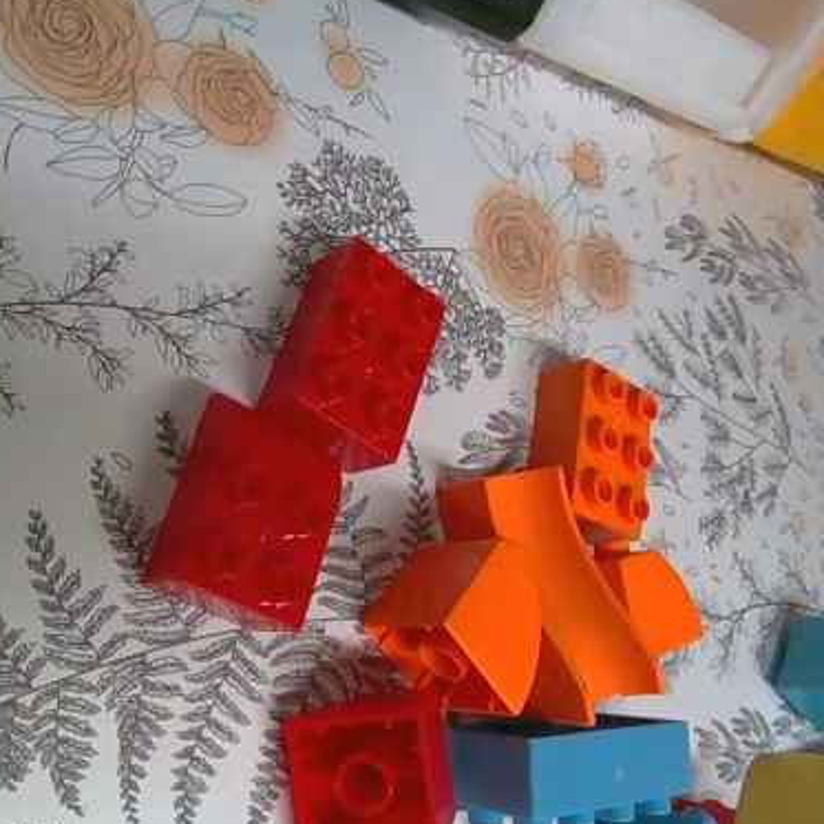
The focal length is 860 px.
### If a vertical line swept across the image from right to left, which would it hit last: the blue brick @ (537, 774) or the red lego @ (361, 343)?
the red lego

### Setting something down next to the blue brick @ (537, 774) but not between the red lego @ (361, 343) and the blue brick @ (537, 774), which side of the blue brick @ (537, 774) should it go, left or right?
right

